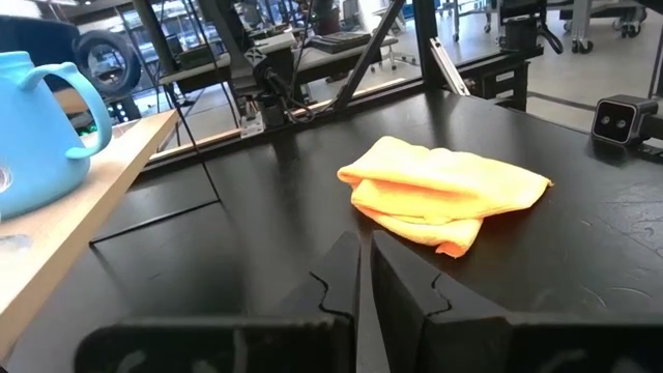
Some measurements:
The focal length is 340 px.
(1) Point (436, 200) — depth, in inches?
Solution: Along the camera's viewing axis, point (436, 200) is 12.7 in out.
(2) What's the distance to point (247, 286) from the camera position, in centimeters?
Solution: The estimated depth of point (247, 286) from the camera is 32.4 cm.
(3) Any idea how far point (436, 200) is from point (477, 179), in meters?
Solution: The direct distance between point (436, 200) and point (477, 179) works out to 0.043 m.
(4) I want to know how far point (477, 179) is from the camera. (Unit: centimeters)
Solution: Relative to the camera, point (477, 179) sits at a depth of 32.0 cm.
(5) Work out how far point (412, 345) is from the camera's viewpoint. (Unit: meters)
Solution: Along the camera's viewing axis, point (412, 345) is 0.067 m out.
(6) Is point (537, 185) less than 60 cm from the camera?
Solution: yes
